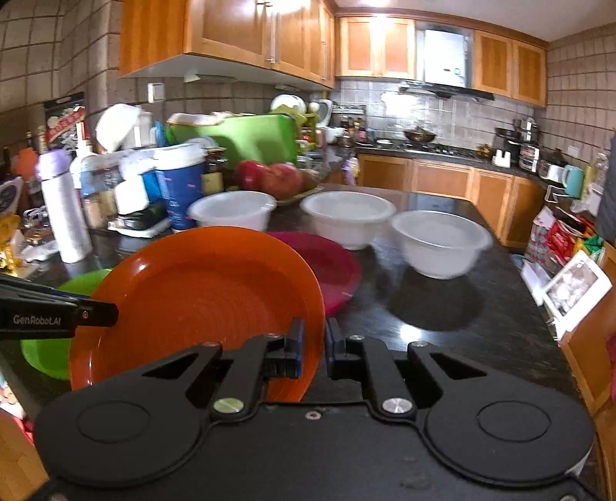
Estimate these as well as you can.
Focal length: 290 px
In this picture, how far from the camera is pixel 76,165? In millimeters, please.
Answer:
470mm
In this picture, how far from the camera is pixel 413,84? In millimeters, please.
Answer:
2196mm
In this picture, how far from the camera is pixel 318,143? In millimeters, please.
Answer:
2269mm
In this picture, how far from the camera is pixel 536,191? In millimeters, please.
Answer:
2031mm
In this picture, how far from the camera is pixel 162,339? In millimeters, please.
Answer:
158mm
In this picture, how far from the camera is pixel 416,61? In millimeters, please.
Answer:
2099mm
